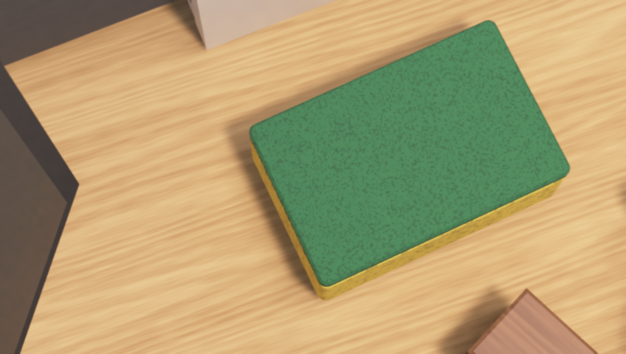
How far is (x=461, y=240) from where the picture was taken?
595 millimetres

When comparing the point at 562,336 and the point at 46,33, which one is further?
the point at 46,33

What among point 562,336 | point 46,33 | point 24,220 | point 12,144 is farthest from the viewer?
point 46,33

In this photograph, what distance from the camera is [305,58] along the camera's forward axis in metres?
0.612

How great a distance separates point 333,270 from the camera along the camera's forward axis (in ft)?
1.806

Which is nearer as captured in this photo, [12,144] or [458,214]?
[12,144]

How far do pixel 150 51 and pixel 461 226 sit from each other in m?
0.148

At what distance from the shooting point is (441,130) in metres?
0.563

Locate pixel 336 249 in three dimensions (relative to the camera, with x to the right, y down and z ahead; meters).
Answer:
(0.009, 0.027, 0.552)

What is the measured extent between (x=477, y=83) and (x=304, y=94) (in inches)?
3.04

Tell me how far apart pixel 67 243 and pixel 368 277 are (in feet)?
0.394

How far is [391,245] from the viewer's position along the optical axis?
1.813 feet

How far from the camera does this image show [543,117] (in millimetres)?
565

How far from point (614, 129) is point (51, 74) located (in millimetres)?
229

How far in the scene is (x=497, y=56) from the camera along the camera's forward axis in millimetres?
570

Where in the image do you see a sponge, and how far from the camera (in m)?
(407, 158), 0.560 m

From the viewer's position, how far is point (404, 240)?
1.815 feet

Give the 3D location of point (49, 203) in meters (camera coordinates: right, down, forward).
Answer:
(-0.082, 0.008, 0.464)
